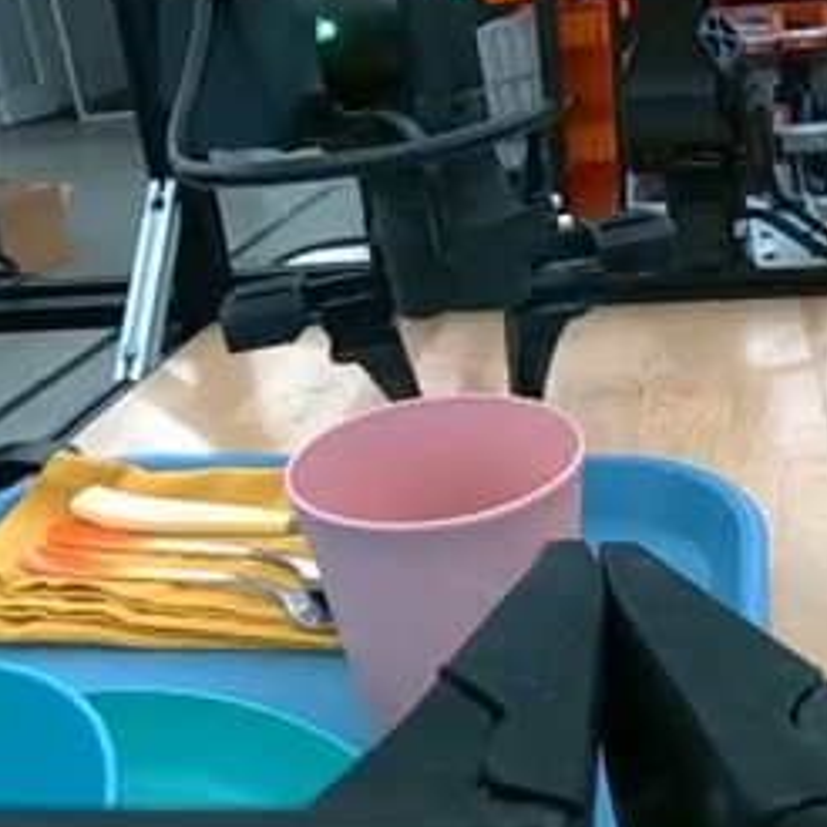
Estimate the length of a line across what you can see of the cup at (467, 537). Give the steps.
Actual size ≈ 7.0 cm
Endpoints: (327, 589), (580, 496)
Apparent size = √((580 − 327)² + (589 − 496)²) = 270 px
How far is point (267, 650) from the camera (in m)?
0.412
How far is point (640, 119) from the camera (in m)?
0.665
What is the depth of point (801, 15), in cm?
231.9
